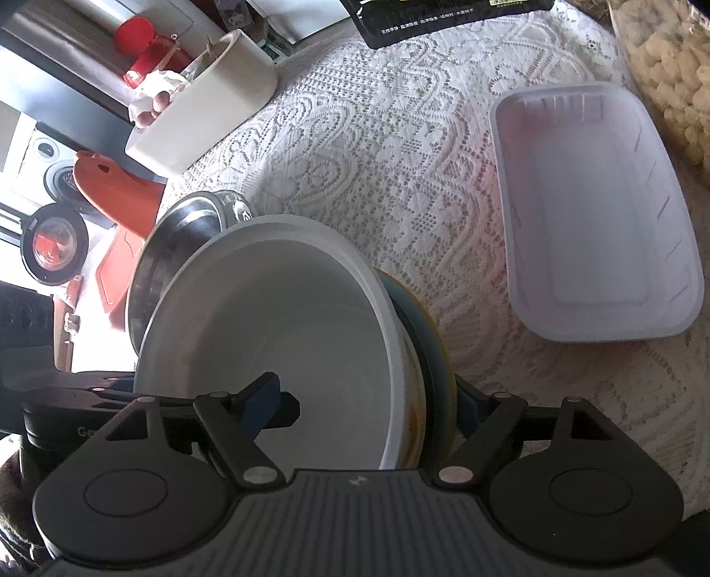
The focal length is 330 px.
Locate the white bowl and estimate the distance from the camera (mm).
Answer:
(275,320), 149 mm

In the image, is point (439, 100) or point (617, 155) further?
point (439, 100)

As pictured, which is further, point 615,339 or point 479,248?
point 479,248

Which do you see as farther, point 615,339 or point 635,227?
point 635,227

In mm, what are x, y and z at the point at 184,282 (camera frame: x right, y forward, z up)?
(-77, 133, 8)

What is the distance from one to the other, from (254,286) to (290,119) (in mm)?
289

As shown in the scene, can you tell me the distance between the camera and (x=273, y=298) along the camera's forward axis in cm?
14.4

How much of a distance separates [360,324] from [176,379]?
93 mm

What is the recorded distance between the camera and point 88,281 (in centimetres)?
181.5

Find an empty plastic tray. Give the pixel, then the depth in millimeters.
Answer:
[599, 213], 168 millimeters

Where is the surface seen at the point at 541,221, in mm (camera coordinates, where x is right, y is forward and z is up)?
(119, 188, 51)

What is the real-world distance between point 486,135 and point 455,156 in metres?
0.033

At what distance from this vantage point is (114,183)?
540 mm

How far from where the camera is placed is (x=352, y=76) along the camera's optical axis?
318 millimetres

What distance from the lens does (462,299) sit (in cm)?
20.2

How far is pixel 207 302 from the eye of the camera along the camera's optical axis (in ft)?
0.463

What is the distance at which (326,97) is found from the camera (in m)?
0.325

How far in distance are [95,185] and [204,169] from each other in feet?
1.153

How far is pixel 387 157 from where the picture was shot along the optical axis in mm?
259
